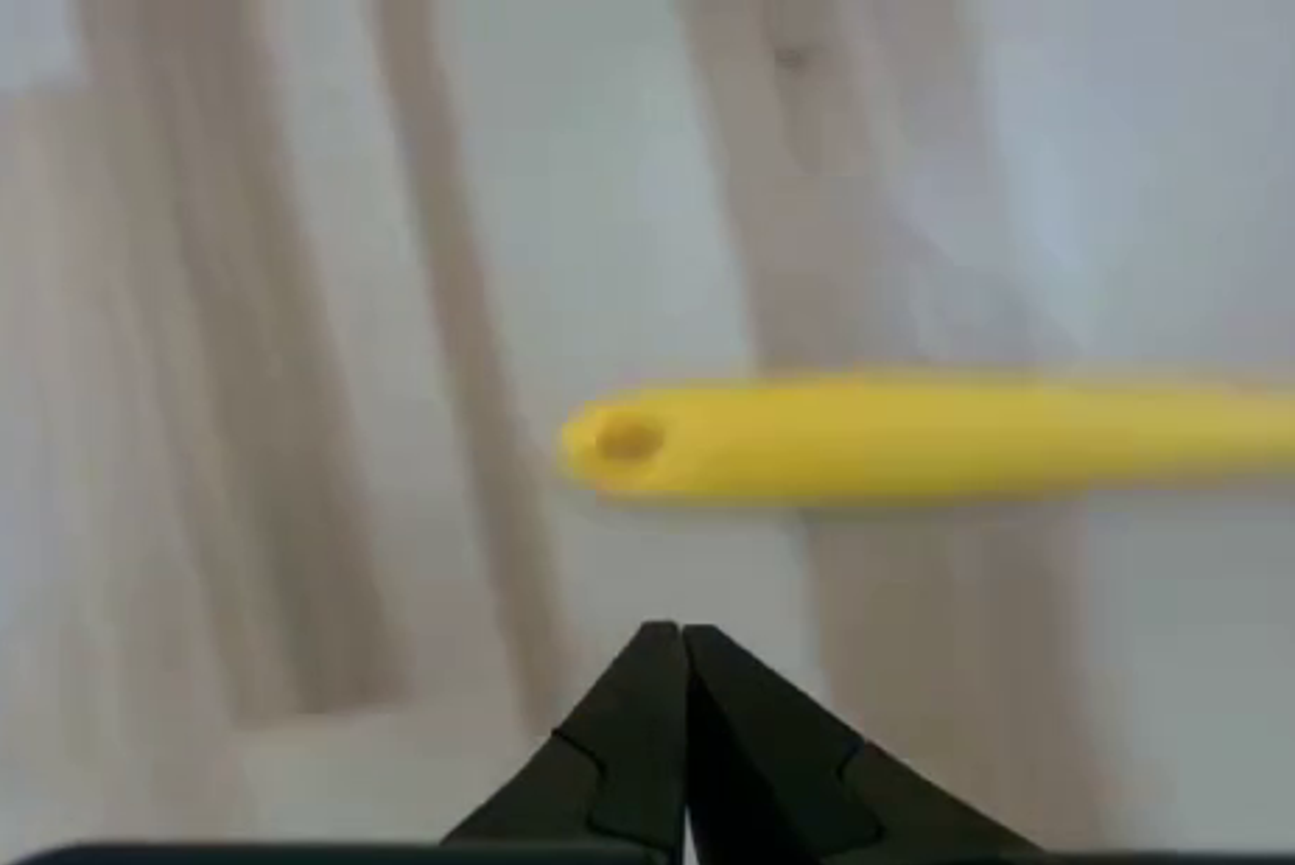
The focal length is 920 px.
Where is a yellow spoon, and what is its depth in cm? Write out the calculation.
Location: (885, 435)
Edges: (1024, 377), (1029, 495)
Apparent span = √((1029 - 1024)² + (495 - 377)²) = 118 px
Real span ≈ 1.7 cm
Depth = focal length · real span / apparent span = 920 · 1.7 / 118 = 13.3 cm
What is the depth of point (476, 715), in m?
0.14
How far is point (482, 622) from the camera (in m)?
0.14
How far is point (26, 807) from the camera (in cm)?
13.9
